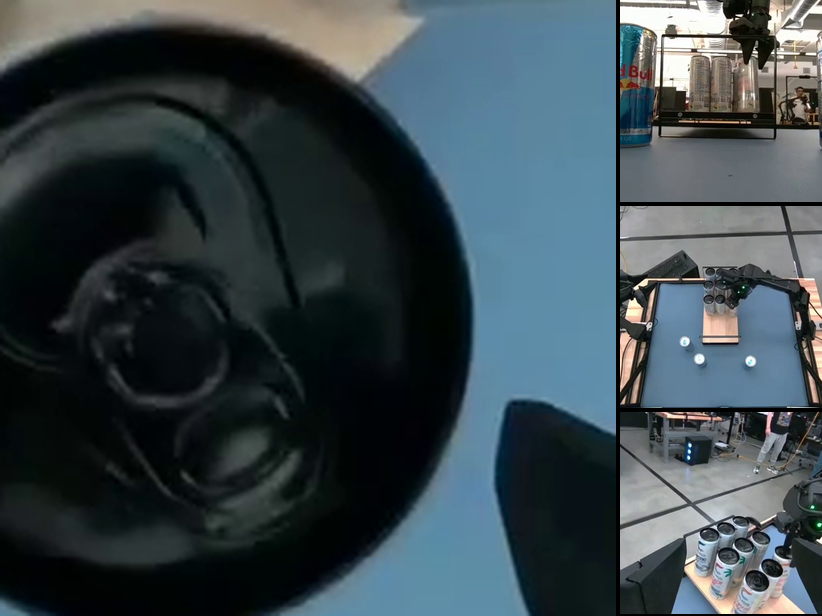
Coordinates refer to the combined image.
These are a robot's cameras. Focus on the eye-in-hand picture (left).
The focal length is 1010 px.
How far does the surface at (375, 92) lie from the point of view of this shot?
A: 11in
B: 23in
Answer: A
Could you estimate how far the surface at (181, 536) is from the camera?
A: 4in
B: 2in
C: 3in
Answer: A
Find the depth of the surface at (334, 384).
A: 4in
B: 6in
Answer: A
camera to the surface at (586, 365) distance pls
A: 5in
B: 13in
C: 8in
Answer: B
